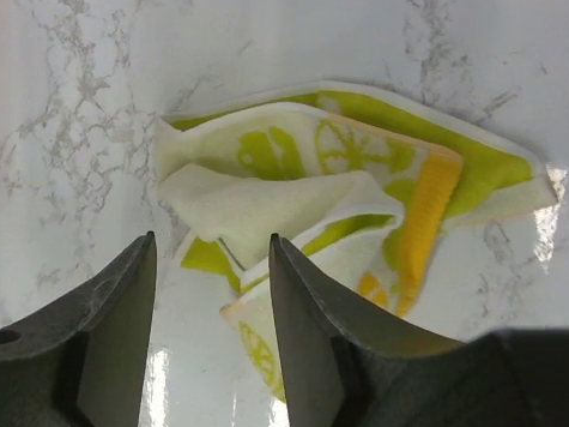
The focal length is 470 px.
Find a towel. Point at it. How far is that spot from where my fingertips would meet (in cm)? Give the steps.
Where the fingertips would meet: at (210, 247), depth ≈ 14.9 cm
Towel: at (430, 172), depth ≈ 24.6 cm
Forward = object depth − fingertip depth = 24.6 − 14.9 = 9.7 cm
Right of the fingertips ≈ 11.5 cm
Down from the fingertips ≈ -2.6 cm
Distance = √(forward² + right² + down²) = √(9.7² + 11.5² + (-2.6)²) = 15.3 cm
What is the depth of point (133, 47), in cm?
34.5
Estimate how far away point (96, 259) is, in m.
0.404
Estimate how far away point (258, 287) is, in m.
0.246
